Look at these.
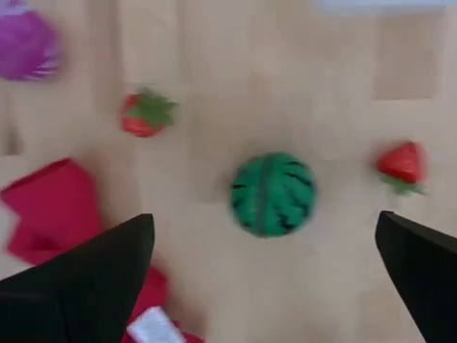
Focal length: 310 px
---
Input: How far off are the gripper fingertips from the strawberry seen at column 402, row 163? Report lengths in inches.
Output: 6.3 inches
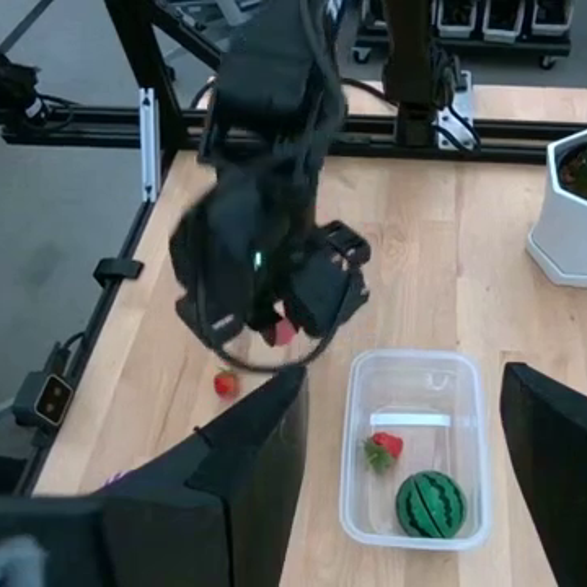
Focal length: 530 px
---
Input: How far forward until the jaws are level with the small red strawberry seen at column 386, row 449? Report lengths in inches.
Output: 13.0 inches
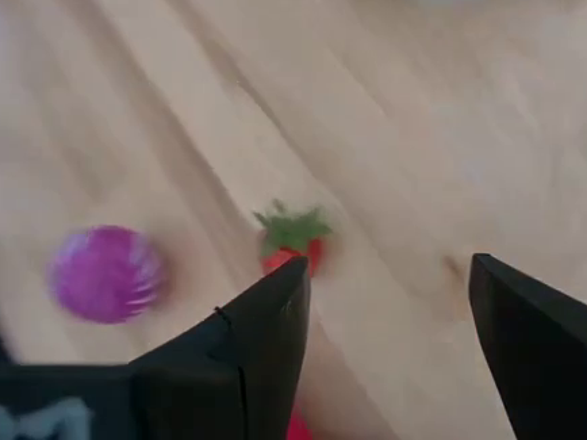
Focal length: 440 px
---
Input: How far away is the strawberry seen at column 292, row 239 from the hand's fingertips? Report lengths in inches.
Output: 5.0 inches
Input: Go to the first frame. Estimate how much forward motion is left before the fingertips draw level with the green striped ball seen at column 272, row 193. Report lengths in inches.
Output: 3.5 inches
